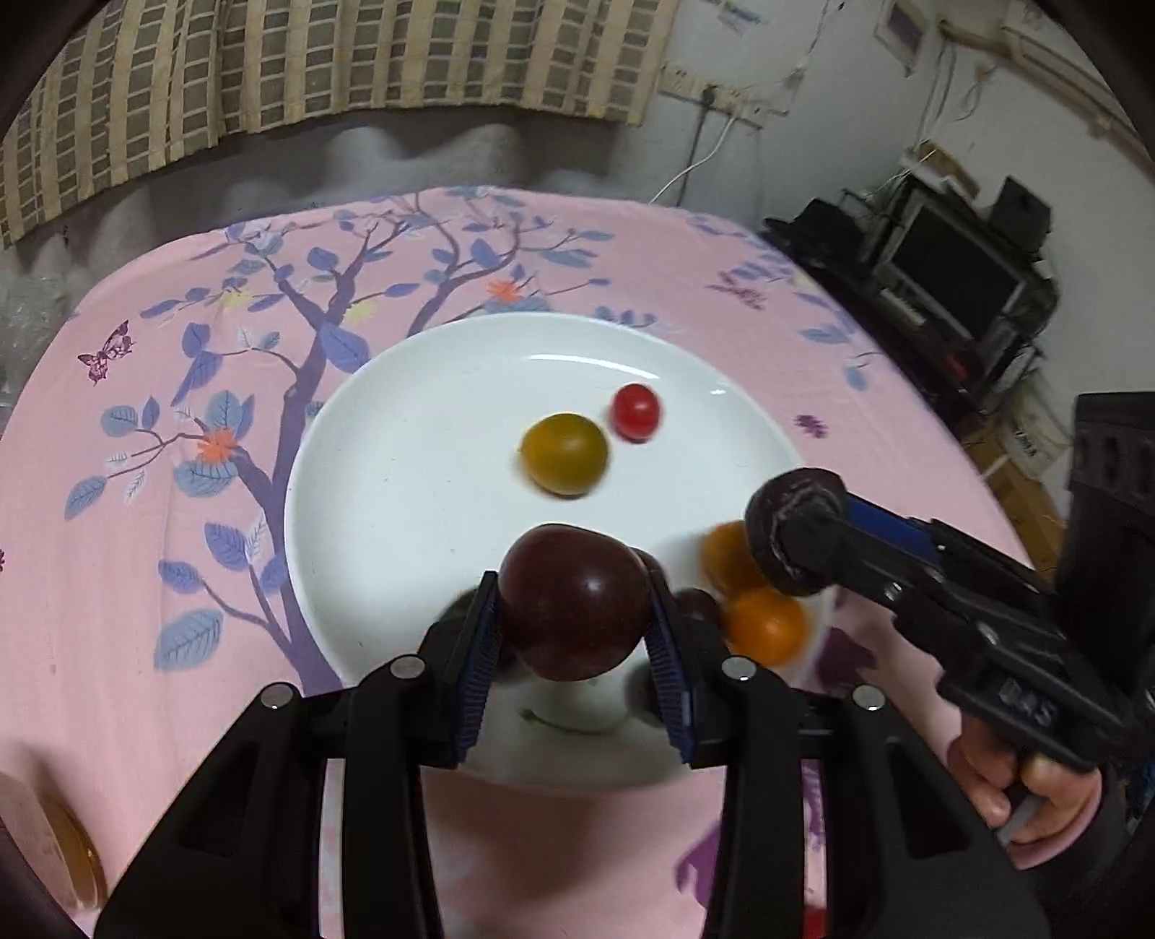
Prompt: If the items were listed from top to bottom as they appear in the image, would the red cherry tomato at x=636, y=412 come before the smooth dark purple plum? Format: JSON
Response: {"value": "yes"}

Prompt: If the photo were a map with north at the top, would the smooth dark purple plum be north of the yellow-green fruit at x=565, y=452? Format: JSON
Response: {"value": "no"}

